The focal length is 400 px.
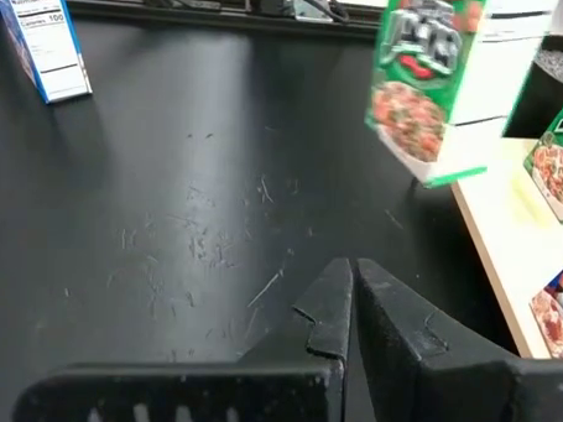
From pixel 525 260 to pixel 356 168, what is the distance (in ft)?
0.571

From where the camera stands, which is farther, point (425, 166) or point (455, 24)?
point (425, 166)

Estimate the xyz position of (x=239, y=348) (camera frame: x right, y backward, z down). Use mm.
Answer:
(-28, -275, 93)

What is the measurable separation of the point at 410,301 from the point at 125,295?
0.857ft

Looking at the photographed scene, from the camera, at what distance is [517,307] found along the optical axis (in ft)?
0.841

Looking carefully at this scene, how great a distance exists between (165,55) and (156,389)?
516mm

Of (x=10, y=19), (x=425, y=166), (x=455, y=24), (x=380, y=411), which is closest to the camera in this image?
(x=380, y=411)

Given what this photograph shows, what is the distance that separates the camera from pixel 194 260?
1.041 feet

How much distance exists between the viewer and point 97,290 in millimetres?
297

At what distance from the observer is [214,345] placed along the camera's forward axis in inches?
10.86

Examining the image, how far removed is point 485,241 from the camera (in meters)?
0.291

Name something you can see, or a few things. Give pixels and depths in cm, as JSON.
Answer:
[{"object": "shelf", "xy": [510, 259], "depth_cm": 28.1}, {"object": "held carton", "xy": [423, 77], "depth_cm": 20.5}]

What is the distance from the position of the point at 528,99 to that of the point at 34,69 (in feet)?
1.568

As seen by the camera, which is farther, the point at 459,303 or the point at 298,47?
the point at 298,47

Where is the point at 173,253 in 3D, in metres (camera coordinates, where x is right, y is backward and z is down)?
(-0.082, -0.320, 0.033)

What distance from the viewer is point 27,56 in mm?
394

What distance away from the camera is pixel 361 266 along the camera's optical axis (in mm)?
97

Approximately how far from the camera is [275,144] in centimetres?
40.8
